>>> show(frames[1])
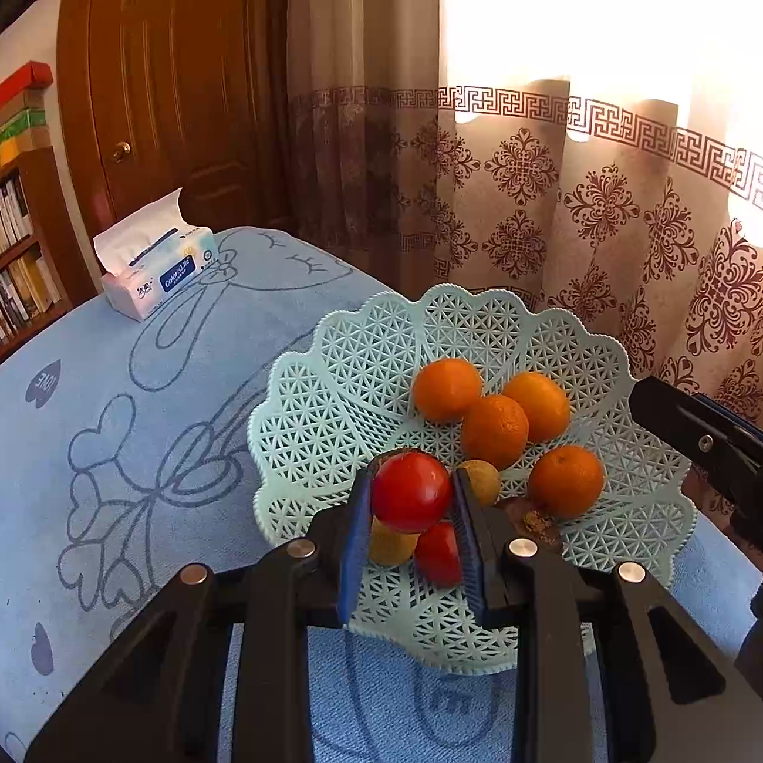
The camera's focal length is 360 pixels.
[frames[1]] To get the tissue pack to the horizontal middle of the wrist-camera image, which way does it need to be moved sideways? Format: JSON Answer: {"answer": "right"}
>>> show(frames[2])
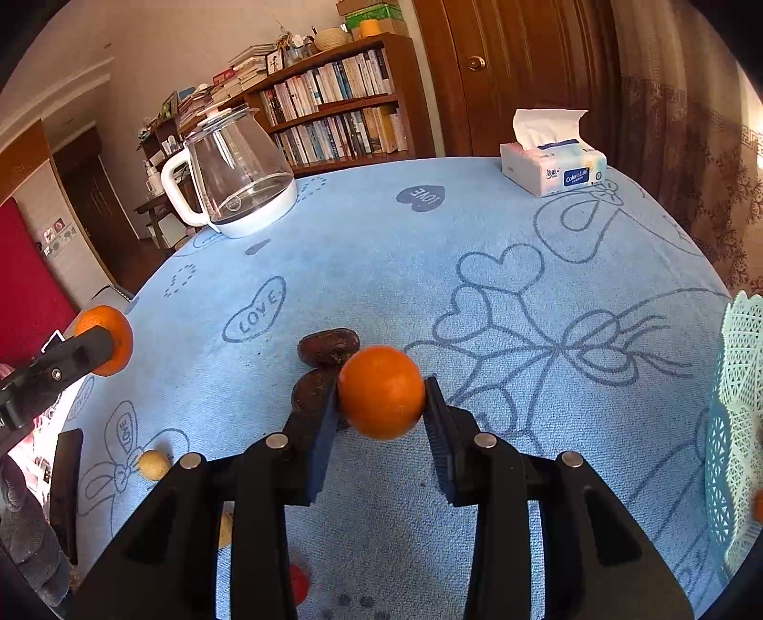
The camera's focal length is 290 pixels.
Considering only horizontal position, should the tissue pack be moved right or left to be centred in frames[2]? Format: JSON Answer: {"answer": "left"}
